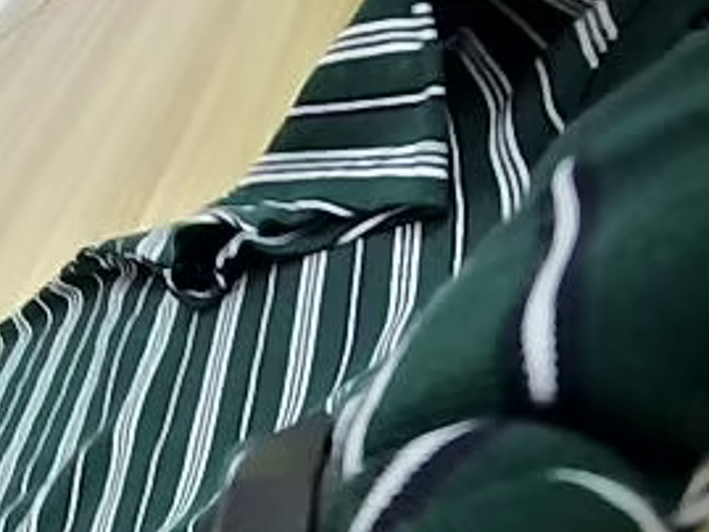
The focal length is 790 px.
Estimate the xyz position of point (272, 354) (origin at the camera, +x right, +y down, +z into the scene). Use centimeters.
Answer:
(-2.1, 2.3, 20.6)

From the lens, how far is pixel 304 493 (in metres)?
0.07

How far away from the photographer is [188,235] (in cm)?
27.5

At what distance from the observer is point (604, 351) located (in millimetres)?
62

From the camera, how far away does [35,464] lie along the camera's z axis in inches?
10.45

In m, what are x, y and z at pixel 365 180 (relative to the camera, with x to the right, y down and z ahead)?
(0.003, -0.025, 0.238)

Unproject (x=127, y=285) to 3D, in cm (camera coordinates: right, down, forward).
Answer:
(-8.8, 0.8, 30.7)

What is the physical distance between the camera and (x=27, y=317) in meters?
0.33

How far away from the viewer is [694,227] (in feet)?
0.20

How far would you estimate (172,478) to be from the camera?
0.643 ft

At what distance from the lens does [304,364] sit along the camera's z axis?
19.8 cm

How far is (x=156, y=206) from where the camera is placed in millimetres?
373
